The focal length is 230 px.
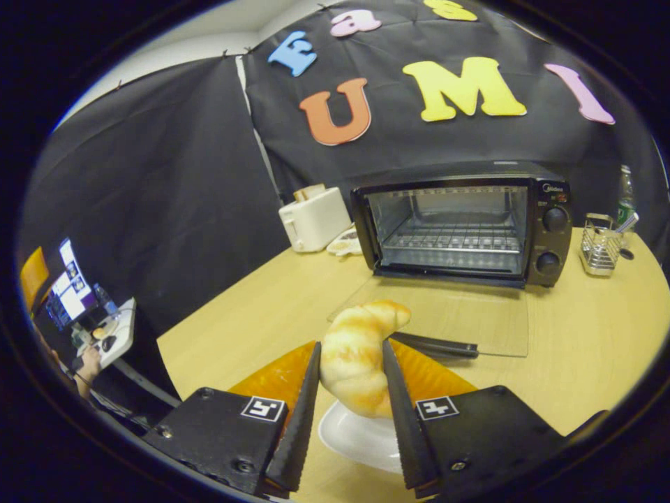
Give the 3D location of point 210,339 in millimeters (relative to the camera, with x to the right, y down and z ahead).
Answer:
(-286, 221, 414)

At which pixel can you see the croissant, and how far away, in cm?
(355, 356), 11.0 cm

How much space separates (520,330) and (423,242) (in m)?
0.285

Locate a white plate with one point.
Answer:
(355, 440)

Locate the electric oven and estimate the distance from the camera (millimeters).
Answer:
(460, 223), 469 millimeters

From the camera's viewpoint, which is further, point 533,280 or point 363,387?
point 533,280

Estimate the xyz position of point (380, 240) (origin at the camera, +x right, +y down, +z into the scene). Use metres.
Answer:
(0.085, -0.023, 0.409)

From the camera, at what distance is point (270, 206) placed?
3.442 feet

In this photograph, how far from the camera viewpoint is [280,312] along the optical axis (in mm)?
439

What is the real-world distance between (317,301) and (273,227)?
0.733 m

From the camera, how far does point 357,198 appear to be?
0.356 metres

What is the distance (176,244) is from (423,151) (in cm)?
110.9

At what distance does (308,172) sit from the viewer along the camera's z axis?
0.902 m

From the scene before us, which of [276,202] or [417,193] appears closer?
[417,193]

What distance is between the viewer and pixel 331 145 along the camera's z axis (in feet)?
2.627

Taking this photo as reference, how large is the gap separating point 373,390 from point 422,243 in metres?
0.400

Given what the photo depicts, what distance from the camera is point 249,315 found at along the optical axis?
46.1cm

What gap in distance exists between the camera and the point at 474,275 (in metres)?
0.330

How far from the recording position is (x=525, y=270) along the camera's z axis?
0.258m

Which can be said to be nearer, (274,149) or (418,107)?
(418,107)
